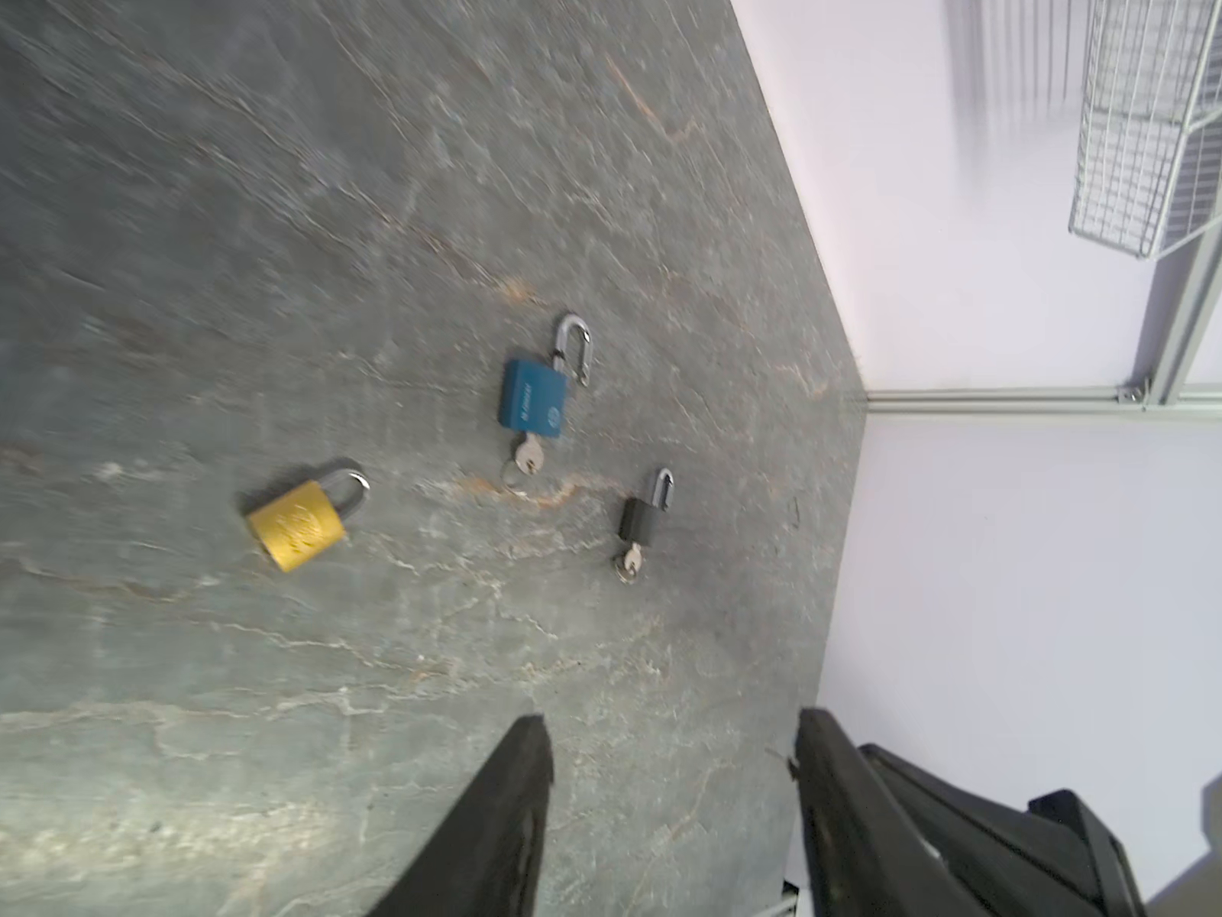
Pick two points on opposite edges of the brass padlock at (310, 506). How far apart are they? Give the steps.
Actual size: about 2.4 cm
Edge pixels: (298, 487), (333, 542)
Size in the image = sqrt((333 - 298)^2 + (542 - 487)^2) = 65 px
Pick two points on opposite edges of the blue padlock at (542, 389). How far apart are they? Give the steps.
Actual size: about 3.7 cm
Edge pixels: (505, 368), (564, 402)
Size in the image = sqrt((564 - 505)^2 + (402 - 368)^2) = 68 px
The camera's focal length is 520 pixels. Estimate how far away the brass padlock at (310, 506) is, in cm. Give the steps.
Distance from the camera = focal length * actual size / size in the image = 520 * 2.4 / 65 = 19.2 cm
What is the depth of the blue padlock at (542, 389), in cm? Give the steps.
Distance from the camera = focal length * actual size / size in the image = 520 * 3.7 / 68 = 28.3 cm
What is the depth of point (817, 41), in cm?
49.1
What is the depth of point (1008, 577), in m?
0.748
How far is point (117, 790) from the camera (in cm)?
16.5
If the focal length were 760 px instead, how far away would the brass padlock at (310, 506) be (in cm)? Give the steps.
Distance from the camera = focal length * actual size / size in the image = 760 * 2.4 / 65 = 28.1 cm
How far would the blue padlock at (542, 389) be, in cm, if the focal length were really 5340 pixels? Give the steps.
Distance from the camera = focal length * actual size / size in the image = 5340 * 3.7 / 68 = 290.6 cm
